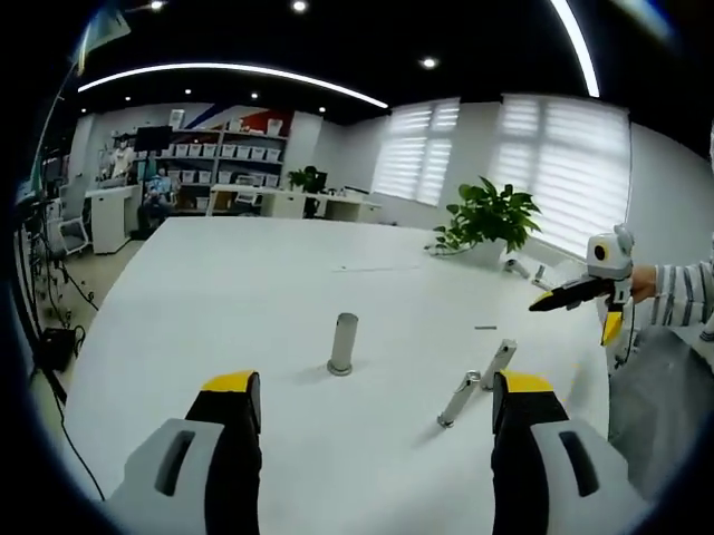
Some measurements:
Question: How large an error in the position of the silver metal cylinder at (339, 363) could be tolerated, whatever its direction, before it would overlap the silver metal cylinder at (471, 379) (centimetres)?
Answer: 10.2cm

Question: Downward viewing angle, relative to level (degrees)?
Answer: 19 deg

